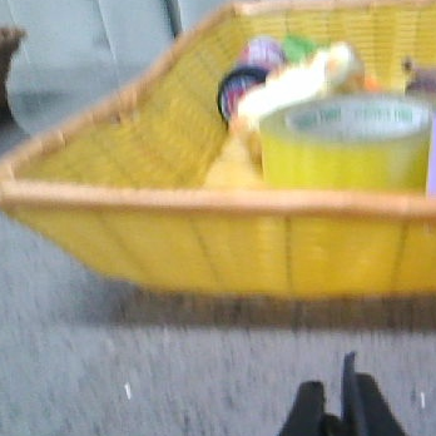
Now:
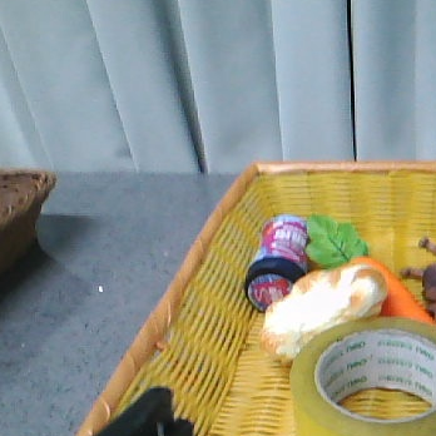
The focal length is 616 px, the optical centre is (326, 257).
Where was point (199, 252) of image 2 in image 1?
[169, 61]
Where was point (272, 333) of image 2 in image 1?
[244, 116]
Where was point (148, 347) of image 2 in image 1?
[110, 113]
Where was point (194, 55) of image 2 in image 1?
out of view
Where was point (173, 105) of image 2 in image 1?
out of view
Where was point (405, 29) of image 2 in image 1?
out of view
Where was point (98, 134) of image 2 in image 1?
[75, 22]
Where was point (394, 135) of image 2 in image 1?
hidden
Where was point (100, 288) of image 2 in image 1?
hidden
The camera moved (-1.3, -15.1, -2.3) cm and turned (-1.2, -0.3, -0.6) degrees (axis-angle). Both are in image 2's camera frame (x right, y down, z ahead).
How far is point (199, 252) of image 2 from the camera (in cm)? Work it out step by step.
Same point in image 1: (169, 61)
Lens distortion: small
With the camera's turn undone = (169, 61) rotated by (1.2, 0.3, 0.6) degrees = (173, 45)
Disparity in y = 45 - 252 = -207 px
Pixels from centre = 45 - 257 = -212 px
Depth = (focal length * move down - pixels from centre * move ahead) / disparity = (616 * (-15.1) - (-212) * (-2.3)) / (-207) = (-9301.6 - 487.6) / (-207) = -9789.2 / (-207) = 47.3 cm
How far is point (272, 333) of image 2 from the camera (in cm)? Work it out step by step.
Same point in image 1: (244, 116)
Lens distortion: small
With the camera's turn undone = (244, 116) rotated by (1.2, 0.3, 0.6) degrees = (248, 102)
Disparity in y = 102 - 333 = -231 px
Pixels from centre = 102 - 257 = -155 px
Depth = (focal length * move down - pixels from centre * move ahead) / disparity = (616 * (-15.1) - (-155) * (-2.3)) / (-231) = (-9301.6 - 356.5) / (-231) = -9658.1 / (-231) = 41.8 cm
